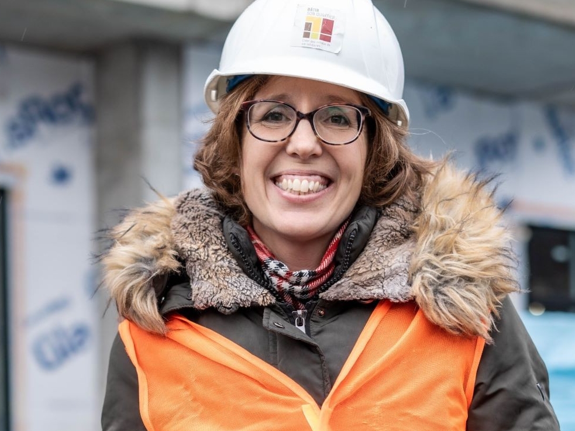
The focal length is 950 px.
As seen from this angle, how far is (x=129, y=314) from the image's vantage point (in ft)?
6.85

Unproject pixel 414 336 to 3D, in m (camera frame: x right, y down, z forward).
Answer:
(0.26, 0.25, 1.96)

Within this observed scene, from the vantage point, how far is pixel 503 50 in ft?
23.9

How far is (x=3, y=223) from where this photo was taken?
6.66m

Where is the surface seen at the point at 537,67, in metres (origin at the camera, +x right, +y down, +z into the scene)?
(2.06, -1.22, 7.78)

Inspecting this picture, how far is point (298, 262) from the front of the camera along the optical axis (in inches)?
84.6

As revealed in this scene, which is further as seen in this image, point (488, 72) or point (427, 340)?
point (488, 72)

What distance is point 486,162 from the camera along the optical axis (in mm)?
8781

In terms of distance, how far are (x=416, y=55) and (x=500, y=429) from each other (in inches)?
224

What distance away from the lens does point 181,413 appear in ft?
6.53

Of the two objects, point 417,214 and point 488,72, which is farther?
point 488,72

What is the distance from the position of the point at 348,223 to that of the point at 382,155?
7.1 inches

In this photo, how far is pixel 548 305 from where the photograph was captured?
932cm

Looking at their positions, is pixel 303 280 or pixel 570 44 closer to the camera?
pixel 303 280

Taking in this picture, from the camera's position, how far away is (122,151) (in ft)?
22.0

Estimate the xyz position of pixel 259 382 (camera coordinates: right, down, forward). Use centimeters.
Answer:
(-6, 34, 195)

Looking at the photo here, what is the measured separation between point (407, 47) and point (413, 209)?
5.11 metres

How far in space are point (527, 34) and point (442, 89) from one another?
5.58ft

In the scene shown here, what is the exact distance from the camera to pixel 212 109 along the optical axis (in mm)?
2394

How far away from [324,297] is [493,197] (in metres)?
0.54

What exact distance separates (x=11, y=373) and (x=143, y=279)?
4846mm
